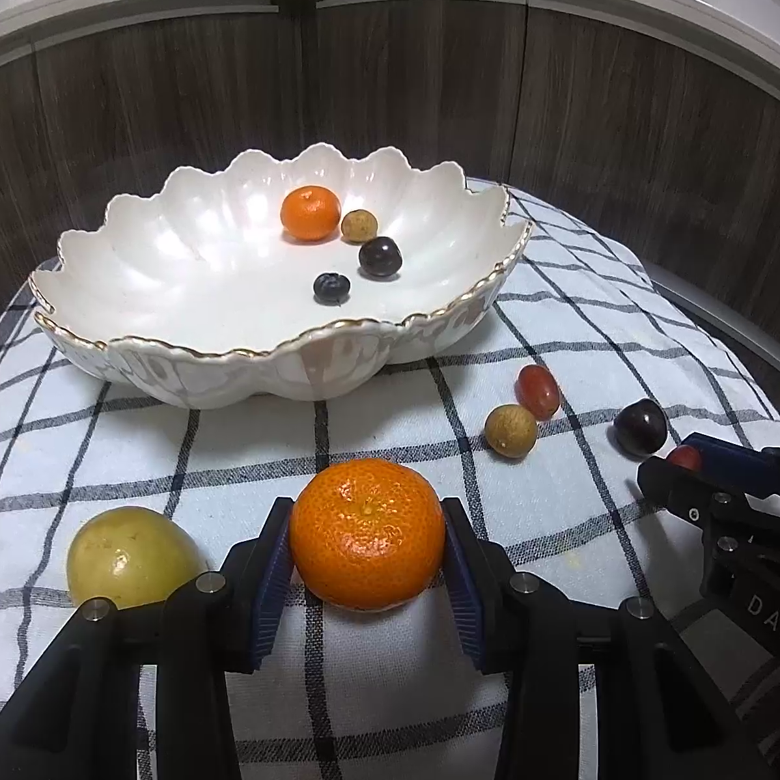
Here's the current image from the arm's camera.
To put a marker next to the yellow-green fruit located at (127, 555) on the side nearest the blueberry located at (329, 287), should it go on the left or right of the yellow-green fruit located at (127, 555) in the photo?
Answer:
Right
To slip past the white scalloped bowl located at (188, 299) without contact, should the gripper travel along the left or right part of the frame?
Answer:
Right
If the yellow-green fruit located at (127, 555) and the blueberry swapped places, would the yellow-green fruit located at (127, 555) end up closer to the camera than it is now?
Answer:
No
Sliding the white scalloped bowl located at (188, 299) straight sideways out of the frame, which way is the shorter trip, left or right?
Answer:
Left
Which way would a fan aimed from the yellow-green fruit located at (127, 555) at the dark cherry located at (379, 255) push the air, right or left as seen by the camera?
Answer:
Right
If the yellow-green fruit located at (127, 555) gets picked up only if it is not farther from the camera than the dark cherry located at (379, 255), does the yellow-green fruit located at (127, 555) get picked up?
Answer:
Yes
